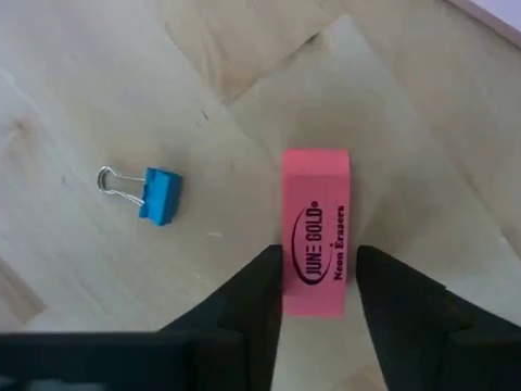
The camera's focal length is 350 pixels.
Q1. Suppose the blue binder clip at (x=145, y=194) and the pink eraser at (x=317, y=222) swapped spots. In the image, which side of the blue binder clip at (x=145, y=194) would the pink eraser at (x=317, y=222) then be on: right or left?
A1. Left.

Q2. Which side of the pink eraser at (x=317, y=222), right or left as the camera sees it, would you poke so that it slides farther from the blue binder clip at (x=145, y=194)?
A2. Left.

